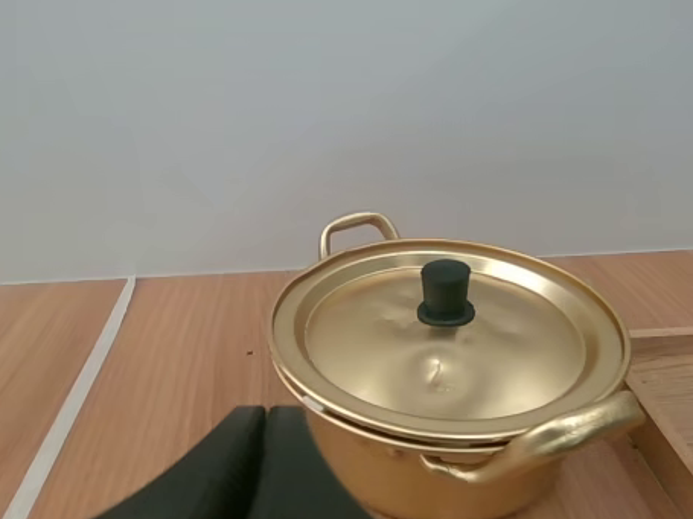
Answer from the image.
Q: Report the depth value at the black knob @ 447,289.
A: 27.3 cm
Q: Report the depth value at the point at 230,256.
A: 49.2 cm
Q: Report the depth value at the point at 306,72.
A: 42.8 cm
